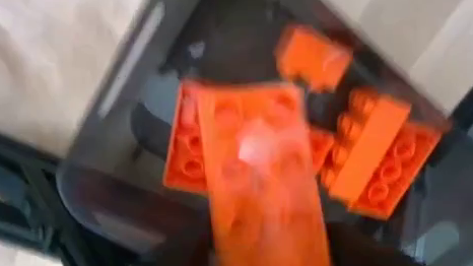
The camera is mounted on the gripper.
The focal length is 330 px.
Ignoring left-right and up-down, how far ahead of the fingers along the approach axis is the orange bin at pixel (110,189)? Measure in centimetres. About 4.9 cm, forward only.
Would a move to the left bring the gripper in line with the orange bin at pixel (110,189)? yes
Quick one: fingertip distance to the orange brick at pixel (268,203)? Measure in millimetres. About 20 mm straight-line.
